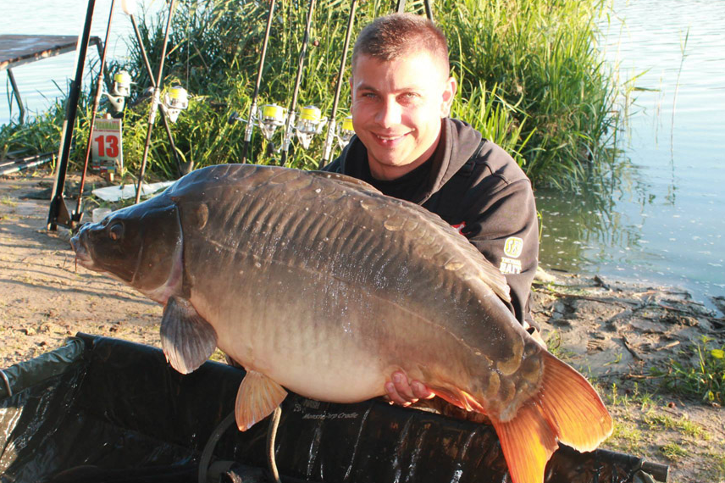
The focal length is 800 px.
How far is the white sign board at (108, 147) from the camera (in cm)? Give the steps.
Opposite edges: (107, 117), (107, 170)
Physical span: about 29.8 cm
Span in pixels = 170 - 117 = 53 px
Depth = focal length * physical span / span in pixels = 800 * 29.8 / 53 = 449.8 cm
